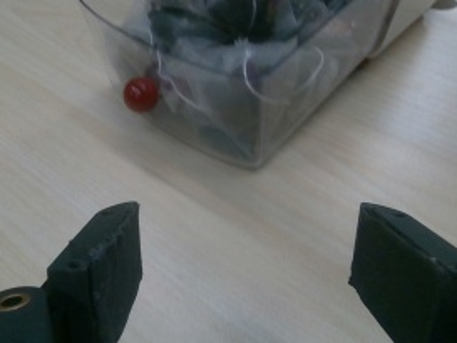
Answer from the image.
### What's the minimum gripper opening that fits around the small red ball handle? Tell me briefly.
Best guess: 17 mm.

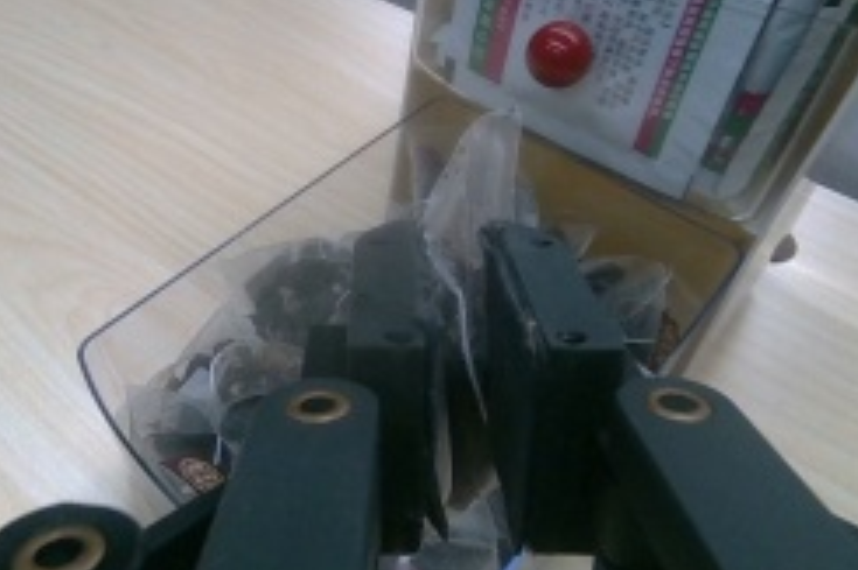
### What's the minimum gripper opening that fits around the red knob? Tell me briefly.
Best guess: 17 mm.

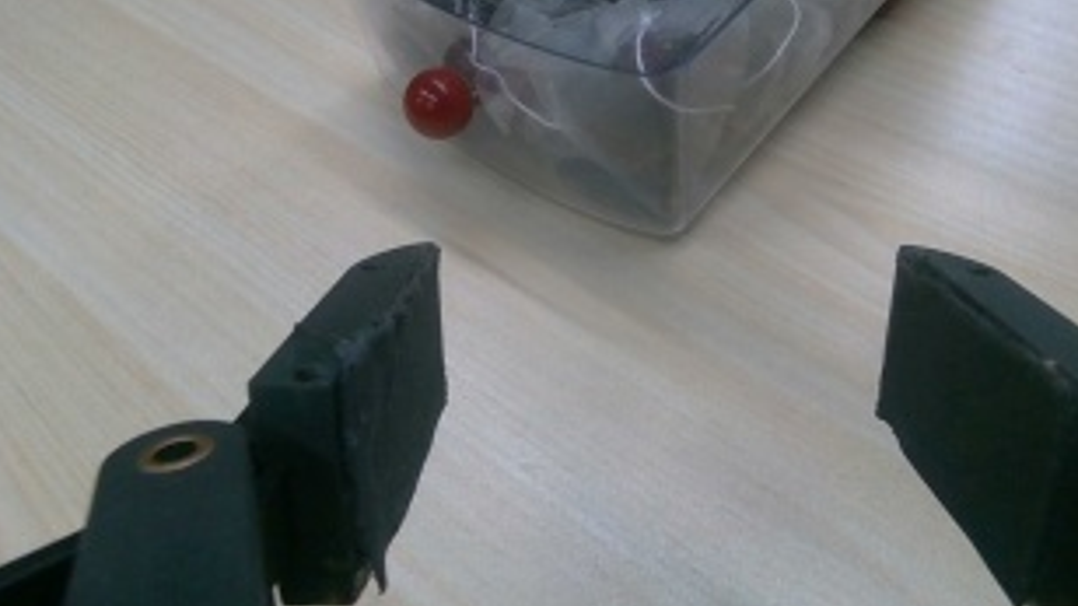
### What's the minimum gripper opening that fits around the small red knob? Tell me briefly.
Best guess: 17 mm.

